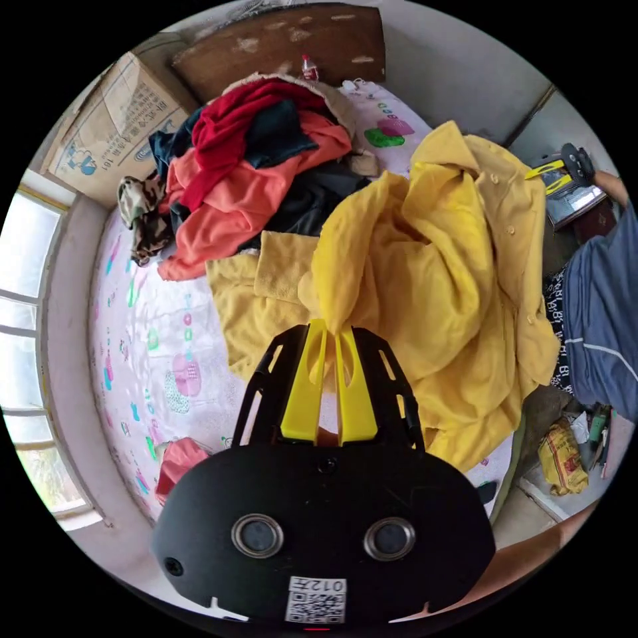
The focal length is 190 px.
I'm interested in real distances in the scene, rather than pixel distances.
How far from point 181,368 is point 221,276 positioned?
0.285 meters

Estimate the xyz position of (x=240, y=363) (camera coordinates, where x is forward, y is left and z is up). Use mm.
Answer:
(378, 180, -87)

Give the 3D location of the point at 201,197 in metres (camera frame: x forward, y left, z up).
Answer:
(0.311, 0.273, 0.283)

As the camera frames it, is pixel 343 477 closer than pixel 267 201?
Yes

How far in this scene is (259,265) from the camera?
1.045 feet

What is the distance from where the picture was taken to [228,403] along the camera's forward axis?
0.392 metres

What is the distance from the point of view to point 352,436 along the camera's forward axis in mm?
62

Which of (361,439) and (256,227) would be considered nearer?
(361,439)

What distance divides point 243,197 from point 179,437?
0.692 meters

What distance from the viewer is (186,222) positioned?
331 millimetres

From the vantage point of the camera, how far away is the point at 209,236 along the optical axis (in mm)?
361

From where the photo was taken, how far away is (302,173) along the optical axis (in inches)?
13.35

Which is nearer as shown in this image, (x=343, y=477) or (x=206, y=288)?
(x=343, y=477)

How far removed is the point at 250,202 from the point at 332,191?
0.590 ft

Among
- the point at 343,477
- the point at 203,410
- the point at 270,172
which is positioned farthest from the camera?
the point at 203,410

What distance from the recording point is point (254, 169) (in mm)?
297

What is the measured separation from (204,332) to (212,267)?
0.533ft

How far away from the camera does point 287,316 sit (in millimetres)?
337

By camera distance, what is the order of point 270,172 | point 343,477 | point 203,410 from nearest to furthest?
1. point 343,477
2. point 270,172
3. point 203,410

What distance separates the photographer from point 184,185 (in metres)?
0.288

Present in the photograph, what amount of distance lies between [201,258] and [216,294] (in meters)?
0.115

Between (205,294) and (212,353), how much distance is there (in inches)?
6.01

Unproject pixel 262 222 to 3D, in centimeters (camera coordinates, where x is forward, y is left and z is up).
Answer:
(35.8, 13.1, 21.7)
